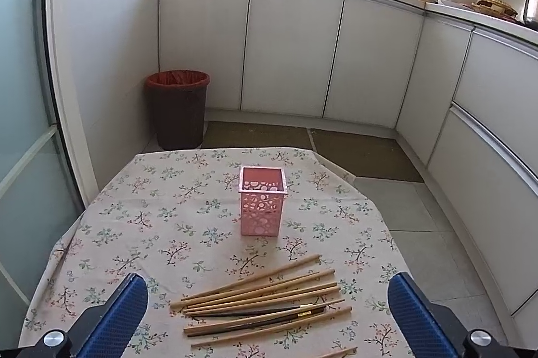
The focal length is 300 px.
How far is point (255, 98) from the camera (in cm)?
135.7
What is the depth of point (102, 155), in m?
0.827
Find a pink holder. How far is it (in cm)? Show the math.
Pixel: (262, 207)
Endpoints: (260, 236), (264, 167)
Span in pixels = sqrt((264 - 260)^2 + (236 - 167)^2) = 69 px
Physical span ≈ 12.3 cm
Distance = focal length * physical span / span in pixels = 300 * 12.3 / 69 = 53.5 cm
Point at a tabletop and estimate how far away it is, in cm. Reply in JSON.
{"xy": [154, 216], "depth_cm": 53.7}
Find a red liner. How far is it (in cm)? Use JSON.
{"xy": [185, 77], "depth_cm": 120.3}
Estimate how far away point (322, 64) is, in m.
1.249
